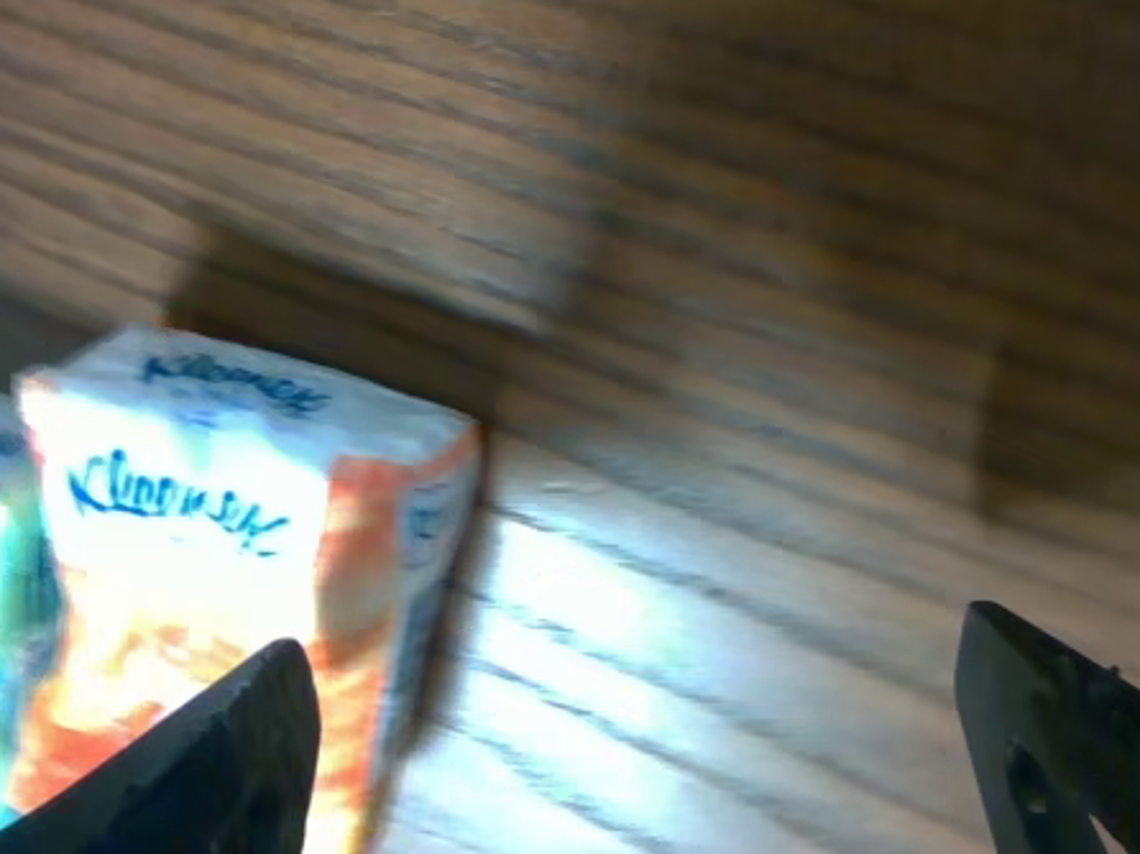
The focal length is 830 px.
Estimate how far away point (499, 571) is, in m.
0.126
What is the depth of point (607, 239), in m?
0.110
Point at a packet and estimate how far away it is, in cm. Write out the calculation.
Location: (256, 481)
Endpoints: (57, 564), (426, 617)
Apparent size = √((426 - 57)² + (617 - 564)²) = 373 px
Actual size ≈ 4.6 cm
Distance = focal length × actual size / apparent size = 830 × 4.6 / 373 = 10.2 cm
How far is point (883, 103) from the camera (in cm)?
9.9
